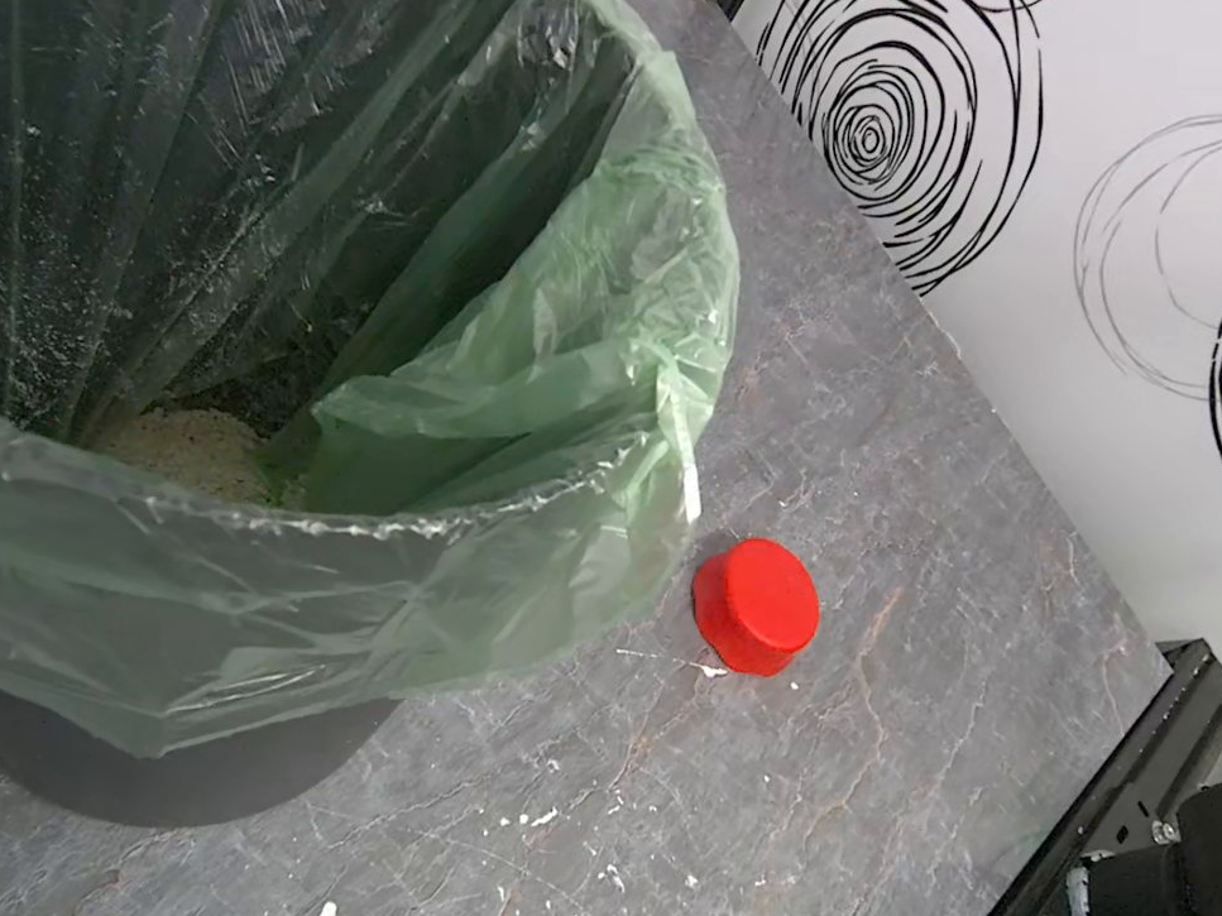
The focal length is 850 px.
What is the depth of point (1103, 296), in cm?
70.6
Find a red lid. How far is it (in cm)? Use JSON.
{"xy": [758, 605], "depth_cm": 46.6}
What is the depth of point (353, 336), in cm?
30.6
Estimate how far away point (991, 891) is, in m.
0.490
